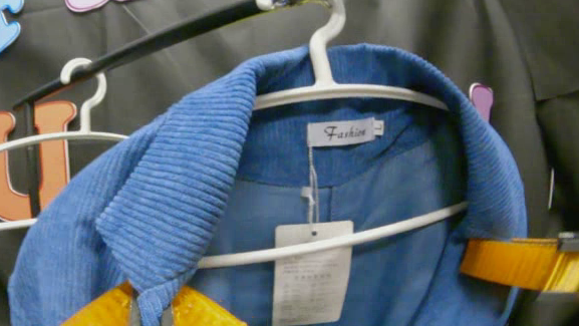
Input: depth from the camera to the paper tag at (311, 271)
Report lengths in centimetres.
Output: 18.2 cm
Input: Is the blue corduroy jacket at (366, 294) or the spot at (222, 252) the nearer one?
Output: The spot at (222, 252)
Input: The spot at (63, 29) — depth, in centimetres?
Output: 50.1 cm
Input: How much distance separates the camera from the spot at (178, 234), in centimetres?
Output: 11.0 cm
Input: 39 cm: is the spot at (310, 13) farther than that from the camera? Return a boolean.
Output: True
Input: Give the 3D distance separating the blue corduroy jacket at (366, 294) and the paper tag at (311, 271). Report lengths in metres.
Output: 0.057 m
